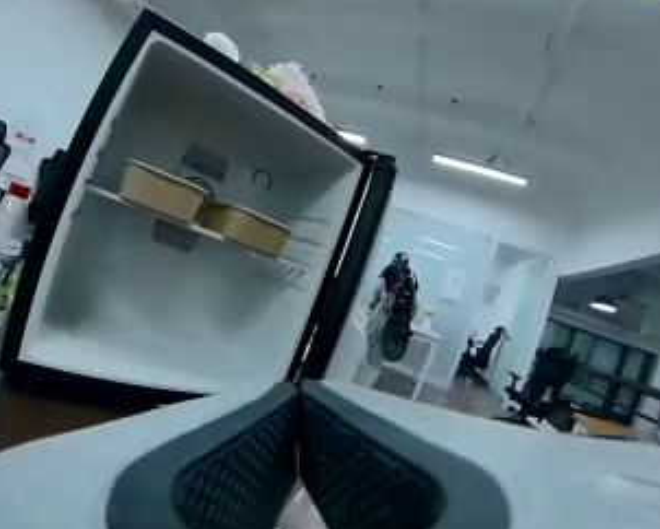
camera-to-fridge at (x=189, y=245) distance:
2.0 ft
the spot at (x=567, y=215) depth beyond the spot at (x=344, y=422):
15.2 ft
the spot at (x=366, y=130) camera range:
17.2 ft
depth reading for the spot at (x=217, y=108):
1.5 ft
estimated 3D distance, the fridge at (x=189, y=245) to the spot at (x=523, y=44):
12.2 ft
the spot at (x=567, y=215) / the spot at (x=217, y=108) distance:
19.3 ft
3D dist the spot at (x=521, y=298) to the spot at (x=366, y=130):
12.1 ft
